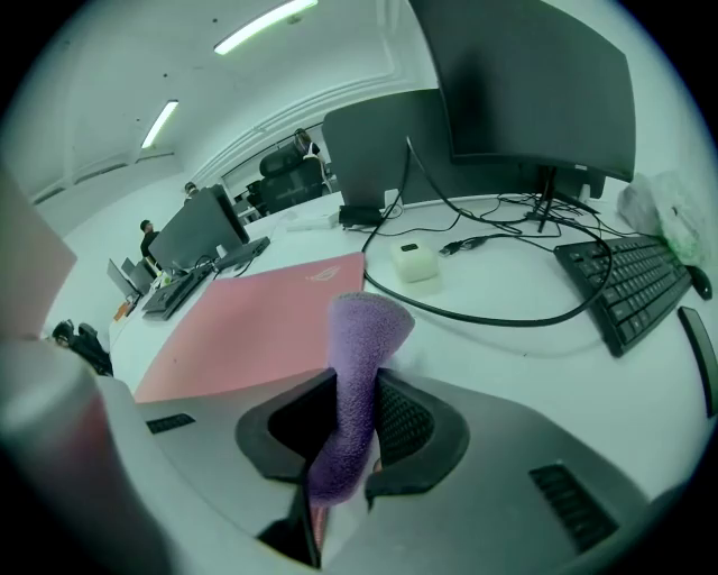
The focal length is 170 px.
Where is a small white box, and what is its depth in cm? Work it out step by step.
Pixel: (415, 261)
Endpoints: (394, 265), (437, 255)
Size in the image = √((437 - 394)² + (265 - 255)²) = 44 px
Physical size ≈ 5.1 cm
Distance = focal length · physical size / size in the image = 170 · 5.1 / 44 = 19.7 cm
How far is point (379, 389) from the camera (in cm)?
8.5
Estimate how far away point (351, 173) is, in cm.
34.1
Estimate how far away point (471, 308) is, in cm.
14.7
